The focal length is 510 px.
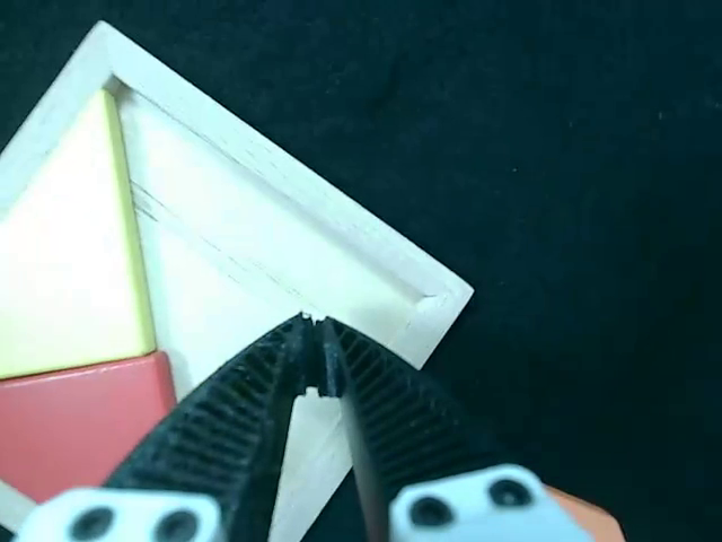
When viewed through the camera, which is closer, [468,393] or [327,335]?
[327,335]

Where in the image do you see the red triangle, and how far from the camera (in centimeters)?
(79, 424), 13.4 centimeters

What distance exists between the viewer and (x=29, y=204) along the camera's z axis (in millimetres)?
133

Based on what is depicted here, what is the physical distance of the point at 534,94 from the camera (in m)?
0.144

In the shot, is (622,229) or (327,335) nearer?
(327,335)

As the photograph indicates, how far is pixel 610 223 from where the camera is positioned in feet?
0.479

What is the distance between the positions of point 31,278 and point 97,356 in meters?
0.026

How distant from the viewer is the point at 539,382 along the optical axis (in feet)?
0.479

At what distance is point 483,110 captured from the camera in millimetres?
143

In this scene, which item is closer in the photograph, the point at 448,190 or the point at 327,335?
the point at 327,335

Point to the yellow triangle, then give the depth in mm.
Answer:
(68, 250), 134 mm

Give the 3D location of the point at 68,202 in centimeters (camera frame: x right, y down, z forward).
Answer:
(-7.4, -1.6, 13.4)

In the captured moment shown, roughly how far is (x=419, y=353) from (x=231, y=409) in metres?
0.059

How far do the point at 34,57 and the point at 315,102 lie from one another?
0.075m

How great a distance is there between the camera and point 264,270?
0.140 metres

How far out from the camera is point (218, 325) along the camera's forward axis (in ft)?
0.458

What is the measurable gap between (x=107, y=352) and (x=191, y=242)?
3.6 centimetres

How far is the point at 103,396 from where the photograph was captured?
134 mm

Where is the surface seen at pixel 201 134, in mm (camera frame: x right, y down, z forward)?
(-41, -34, 136)
